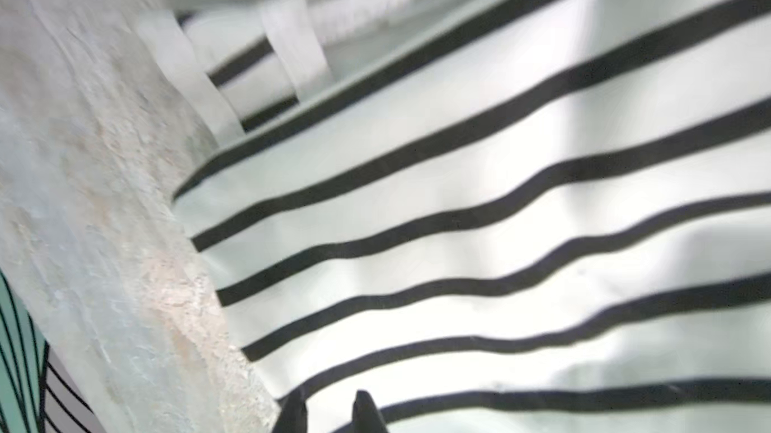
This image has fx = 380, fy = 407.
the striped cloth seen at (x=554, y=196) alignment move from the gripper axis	right by 5.5 centimeters; up by 4.5 centimeters
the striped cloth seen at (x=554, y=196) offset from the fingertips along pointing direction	1.9 centimeters
